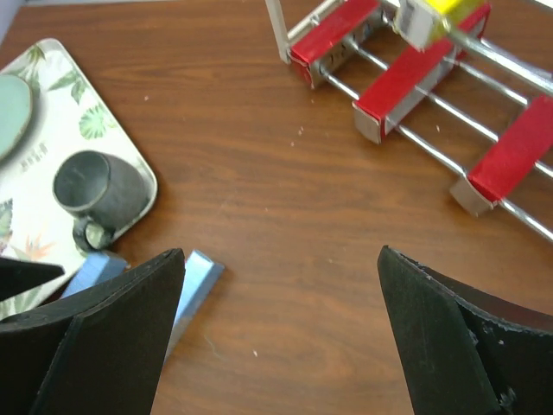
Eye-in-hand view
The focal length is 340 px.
Looking at the gripper camera image, is the grey mug wider than 6 centimeters? Yes
Given the location of the grey mug at (x=114, y=203), what camera-frame translation (left/right, up/down, forward/back) would bring the leaf-patterned tray at (x=72, y=120) to it? Measure in cm. 14.5 centimeters to the right, 14.3 centimeters down, 14.6 centimeters back
Answer right or left: where is the grey mug relative to the green plate at (x=15, y=94) in the photo? Right
To get to the grey mug, does the green plate at (x=15, y=94) need to travel up or down in the frame? Down
